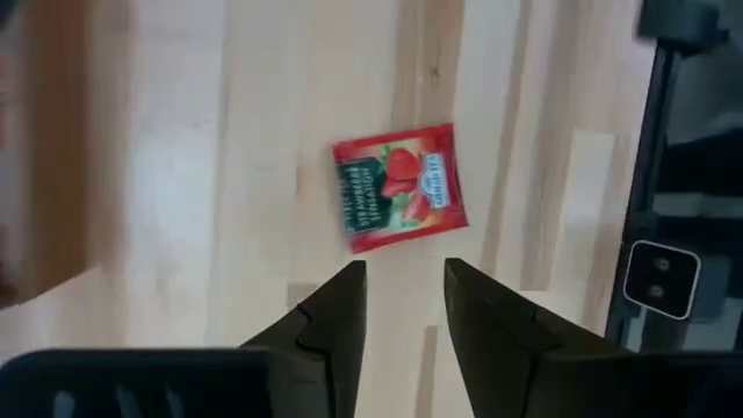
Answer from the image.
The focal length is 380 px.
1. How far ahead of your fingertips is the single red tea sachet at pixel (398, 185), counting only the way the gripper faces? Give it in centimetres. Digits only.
11.8
